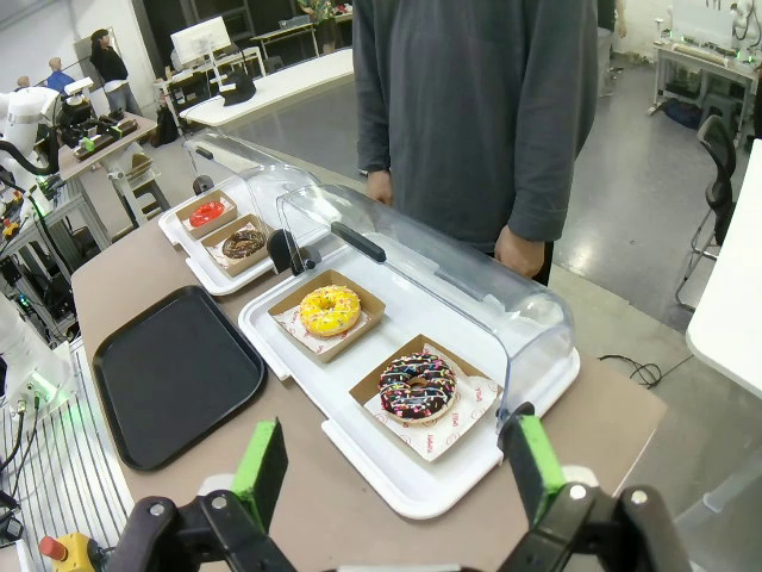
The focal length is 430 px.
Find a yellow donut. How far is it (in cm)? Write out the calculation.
Pixel: (329, 310)
Opposite edges: (300, 311), (360, 311)
Size in pixels = 360 − 300 = 60 px
Actual size ≈ 9.3 cm
Depth = focal length × actual size ÷ size in pixels = 430 × 9.3 ÷ 60 = 66.7 cm
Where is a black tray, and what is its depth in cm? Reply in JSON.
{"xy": [175, 372], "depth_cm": 63.5}
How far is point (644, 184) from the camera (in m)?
2.356
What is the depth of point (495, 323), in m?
0.366
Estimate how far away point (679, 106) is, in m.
2.942
